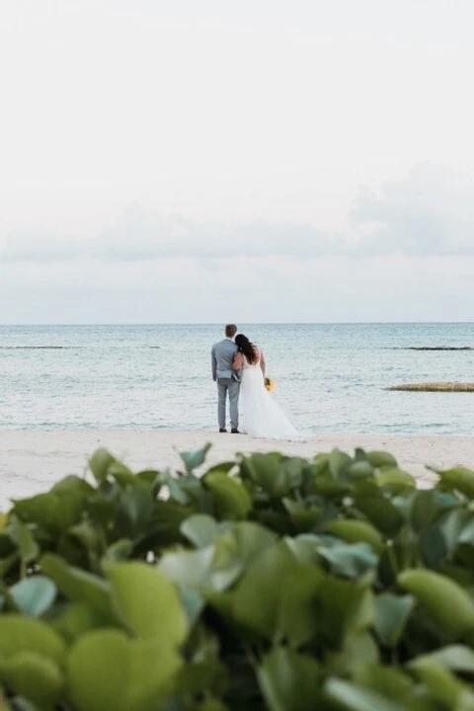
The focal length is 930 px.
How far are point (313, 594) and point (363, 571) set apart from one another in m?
0.19

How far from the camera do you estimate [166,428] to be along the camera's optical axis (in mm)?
26859

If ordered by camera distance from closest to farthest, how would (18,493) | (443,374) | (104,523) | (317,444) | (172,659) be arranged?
1. (172,659)
2. (104,523)
3. (18,493)
4. (317,444)
5. (443,374)

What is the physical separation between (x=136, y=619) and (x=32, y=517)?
30.0 inches

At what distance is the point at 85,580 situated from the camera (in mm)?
1201

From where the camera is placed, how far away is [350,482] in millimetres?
2156

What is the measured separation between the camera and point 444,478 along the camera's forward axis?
218 centimetres

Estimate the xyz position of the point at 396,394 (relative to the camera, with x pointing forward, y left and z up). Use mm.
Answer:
(39500, -6807, -1665)

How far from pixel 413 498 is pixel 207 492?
1.47 ft

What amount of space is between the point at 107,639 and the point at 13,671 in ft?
0.45

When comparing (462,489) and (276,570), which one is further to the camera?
(462,489)

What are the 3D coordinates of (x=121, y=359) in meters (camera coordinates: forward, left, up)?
(78.31, 9.73, -0.38)

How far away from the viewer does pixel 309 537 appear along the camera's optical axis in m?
1.49

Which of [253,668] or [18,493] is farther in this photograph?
[18,493]

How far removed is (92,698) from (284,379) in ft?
174

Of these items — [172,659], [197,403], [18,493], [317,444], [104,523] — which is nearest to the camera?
[172,659]

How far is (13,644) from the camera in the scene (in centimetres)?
100

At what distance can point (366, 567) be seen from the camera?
1356 mm

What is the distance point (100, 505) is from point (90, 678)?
32.4 inches

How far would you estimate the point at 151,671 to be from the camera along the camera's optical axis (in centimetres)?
91

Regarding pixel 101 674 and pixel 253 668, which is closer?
pixel 101 674

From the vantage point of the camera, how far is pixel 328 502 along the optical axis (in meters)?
1.96

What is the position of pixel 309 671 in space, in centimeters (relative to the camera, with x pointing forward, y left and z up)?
(101, -8, -35)
